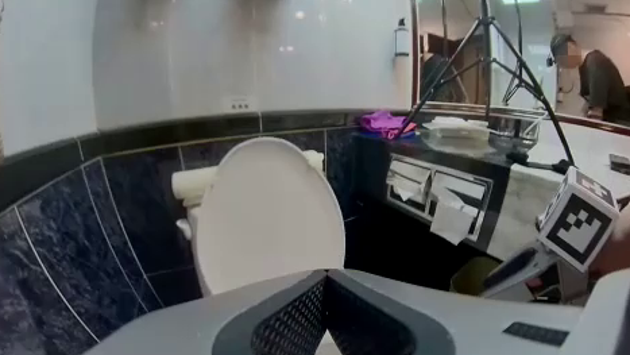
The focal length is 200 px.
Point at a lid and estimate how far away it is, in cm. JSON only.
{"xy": [269, 213], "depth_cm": 44.6}
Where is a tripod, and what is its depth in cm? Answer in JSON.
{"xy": [484, 22], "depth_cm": 47.5}
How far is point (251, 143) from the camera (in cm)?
42.0
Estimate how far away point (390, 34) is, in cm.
75.2
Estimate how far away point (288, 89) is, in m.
0.611
